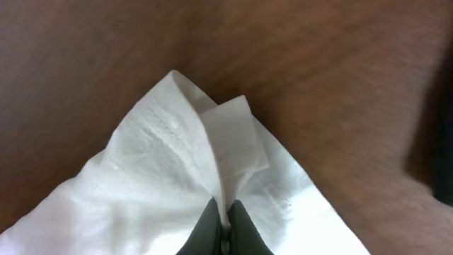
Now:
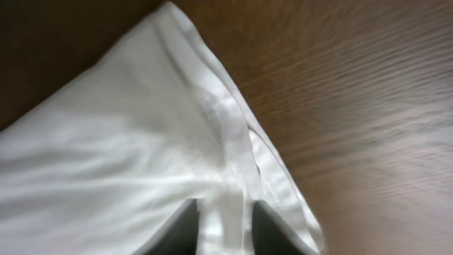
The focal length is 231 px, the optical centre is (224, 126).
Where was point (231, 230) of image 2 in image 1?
out of view
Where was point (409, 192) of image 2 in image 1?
out of view
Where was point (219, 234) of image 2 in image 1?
out of view
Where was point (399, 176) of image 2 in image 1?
out of view
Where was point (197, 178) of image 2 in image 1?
out of view
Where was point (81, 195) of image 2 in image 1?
out of view
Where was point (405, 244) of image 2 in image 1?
out of view
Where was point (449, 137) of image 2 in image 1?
out of view
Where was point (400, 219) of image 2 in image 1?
out of view
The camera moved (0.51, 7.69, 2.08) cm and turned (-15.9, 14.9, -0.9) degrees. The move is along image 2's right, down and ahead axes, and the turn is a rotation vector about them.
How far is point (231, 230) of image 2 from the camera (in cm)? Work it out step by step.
In image 1: out of view, so can't triangulate
Depth ≈ 16.3 cm
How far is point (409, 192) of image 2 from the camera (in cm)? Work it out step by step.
In image 1: out of view, so can't triangulate
Depth ≈ 12.4 cm
